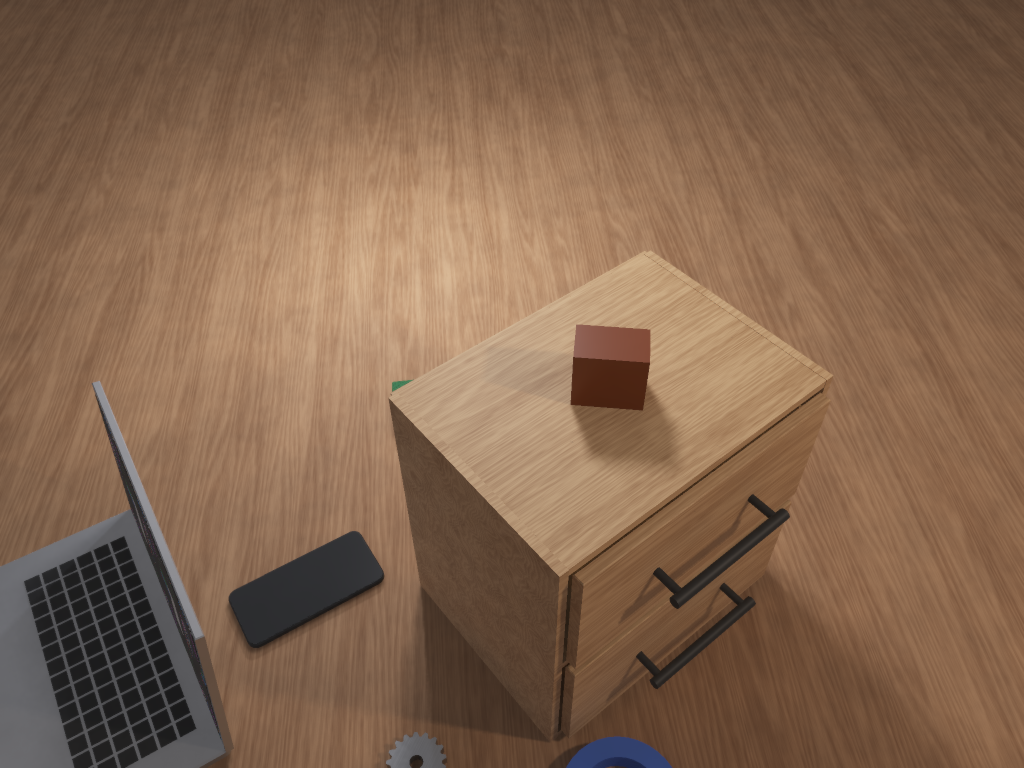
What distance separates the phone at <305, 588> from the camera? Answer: about 38.1 inches
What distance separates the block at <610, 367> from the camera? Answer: about 27.6 inches
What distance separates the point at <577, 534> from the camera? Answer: about 25.7 inches
